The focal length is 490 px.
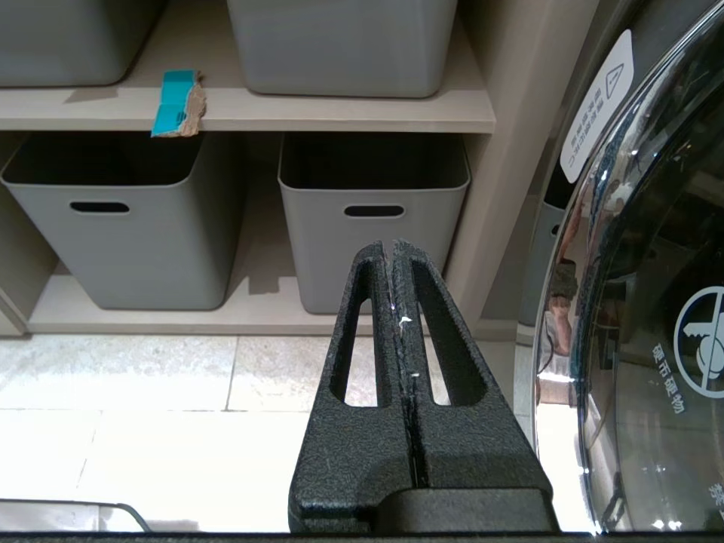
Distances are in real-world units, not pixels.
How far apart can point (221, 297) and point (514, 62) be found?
60.4 centimetres

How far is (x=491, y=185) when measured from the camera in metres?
0.56

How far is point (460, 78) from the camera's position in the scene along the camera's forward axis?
0.59 meters

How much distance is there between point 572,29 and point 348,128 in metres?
0.24

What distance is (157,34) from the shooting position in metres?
0.65

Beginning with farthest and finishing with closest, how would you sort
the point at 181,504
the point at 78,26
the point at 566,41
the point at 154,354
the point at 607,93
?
the point at 154,354, the point at 181,504, the point at 78,26, the point at 566,41, the point at 607,93

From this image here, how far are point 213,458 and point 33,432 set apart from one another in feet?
0.97

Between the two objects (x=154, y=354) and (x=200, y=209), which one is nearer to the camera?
(x=200, y=209)

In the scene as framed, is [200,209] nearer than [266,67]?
No

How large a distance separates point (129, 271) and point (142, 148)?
23.8 cm

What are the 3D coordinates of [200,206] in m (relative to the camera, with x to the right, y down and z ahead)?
(-0.232, -0.093, 0.694)

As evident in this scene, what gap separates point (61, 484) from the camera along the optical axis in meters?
0.71

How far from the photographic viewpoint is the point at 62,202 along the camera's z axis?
647 mm

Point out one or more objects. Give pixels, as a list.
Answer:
- washing machine door (701, 302)

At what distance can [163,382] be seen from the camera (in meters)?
0.82

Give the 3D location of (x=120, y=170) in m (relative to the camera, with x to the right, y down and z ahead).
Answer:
(-0.433, -0.180, 0.861)

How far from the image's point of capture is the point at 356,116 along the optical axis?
549 mm

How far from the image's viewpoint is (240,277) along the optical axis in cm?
91.5
